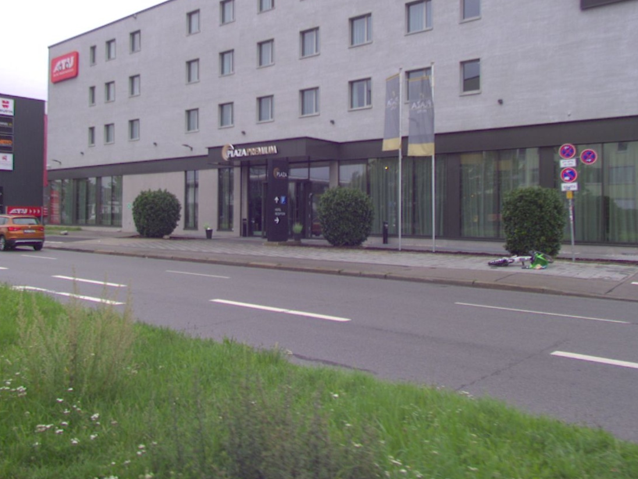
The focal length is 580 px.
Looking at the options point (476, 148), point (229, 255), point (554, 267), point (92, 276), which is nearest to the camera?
point (92, 276)

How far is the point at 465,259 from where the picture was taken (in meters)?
19.1

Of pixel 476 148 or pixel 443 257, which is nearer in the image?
pixel 443 257

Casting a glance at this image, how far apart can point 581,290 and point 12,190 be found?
5343cm

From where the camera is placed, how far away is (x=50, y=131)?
1869 inches

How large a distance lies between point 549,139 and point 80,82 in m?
36.2

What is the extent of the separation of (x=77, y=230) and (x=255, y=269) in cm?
2952

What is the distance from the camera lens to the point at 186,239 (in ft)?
109

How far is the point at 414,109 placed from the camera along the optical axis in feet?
73.2

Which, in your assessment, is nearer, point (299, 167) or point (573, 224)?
point (573, 224)

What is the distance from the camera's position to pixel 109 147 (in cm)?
4194

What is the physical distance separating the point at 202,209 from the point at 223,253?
43.4ft

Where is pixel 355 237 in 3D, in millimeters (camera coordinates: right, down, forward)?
(1431, -116, 23472)

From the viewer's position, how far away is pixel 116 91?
136 feet

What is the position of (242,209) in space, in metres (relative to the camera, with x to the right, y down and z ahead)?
(-4.51, -1.73, 33.69)

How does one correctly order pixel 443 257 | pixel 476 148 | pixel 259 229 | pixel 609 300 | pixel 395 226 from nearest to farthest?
1. pixel 609 300
2. pixel 443 257
3. pixel 476 148
4. pixel 395 226
5. pixel 259 229

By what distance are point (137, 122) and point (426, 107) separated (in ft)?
82.2

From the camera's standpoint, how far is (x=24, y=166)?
53861 mm

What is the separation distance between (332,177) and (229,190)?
774cm

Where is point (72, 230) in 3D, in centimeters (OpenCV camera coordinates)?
(-1869, -63, 4277)

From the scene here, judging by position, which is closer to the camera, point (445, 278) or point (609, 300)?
point (609, 300)

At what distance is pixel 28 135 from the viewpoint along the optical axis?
54.1 metres

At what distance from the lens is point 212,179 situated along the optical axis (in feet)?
115
